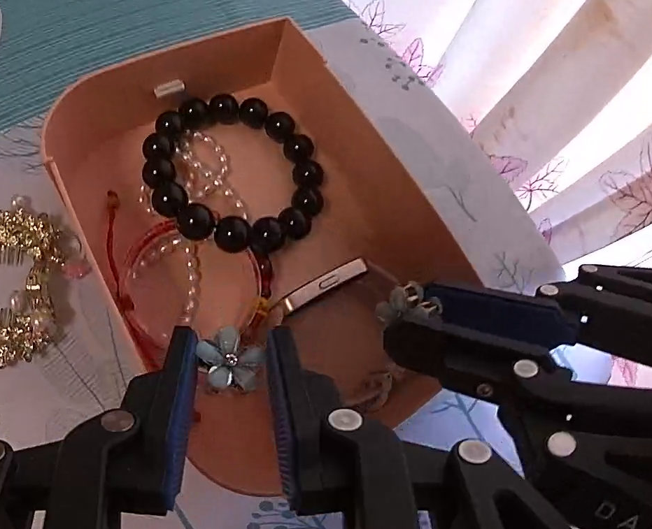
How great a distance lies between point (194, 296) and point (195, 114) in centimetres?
8.9

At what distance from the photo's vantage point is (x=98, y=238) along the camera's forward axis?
0.16 meters

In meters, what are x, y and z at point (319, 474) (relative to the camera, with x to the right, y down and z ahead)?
(0.000, 0.040, 0.076)

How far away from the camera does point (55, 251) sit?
15.6 centimetres

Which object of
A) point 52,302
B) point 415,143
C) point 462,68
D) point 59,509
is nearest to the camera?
point 59,509

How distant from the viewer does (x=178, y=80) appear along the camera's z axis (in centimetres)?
17.9

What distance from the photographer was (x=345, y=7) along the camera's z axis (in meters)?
0.28

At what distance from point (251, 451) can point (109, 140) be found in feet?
0.52

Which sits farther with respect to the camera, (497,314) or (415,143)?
(415,143)

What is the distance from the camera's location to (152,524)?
14.1 cm

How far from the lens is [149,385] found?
3.59 inches

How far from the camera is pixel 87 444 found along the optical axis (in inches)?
2.65

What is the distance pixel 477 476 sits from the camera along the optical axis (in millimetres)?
69

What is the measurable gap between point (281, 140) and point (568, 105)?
226 mm

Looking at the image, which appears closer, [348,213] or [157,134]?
[157,134]

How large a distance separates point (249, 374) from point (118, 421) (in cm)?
5.8

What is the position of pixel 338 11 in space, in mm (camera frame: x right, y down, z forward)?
(17, -182, 275)

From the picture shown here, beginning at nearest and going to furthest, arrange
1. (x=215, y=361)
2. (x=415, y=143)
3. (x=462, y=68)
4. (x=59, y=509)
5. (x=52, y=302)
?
1. (x=59, y=509)
2. (x=215, y=361)
3. (x=52, y=302)
4. (x=415, y=143)
5. (x=462, y=68)

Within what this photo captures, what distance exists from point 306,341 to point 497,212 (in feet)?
0.48

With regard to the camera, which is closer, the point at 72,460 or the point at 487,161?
the point at 72,460

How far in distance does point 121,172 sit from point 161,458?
151 millimetres

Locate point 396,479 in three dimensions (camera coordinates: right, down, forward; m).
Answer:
(0.014, 0.038, 0.070)

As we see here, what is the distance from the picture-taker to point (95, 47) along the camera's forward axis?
20.5 cm
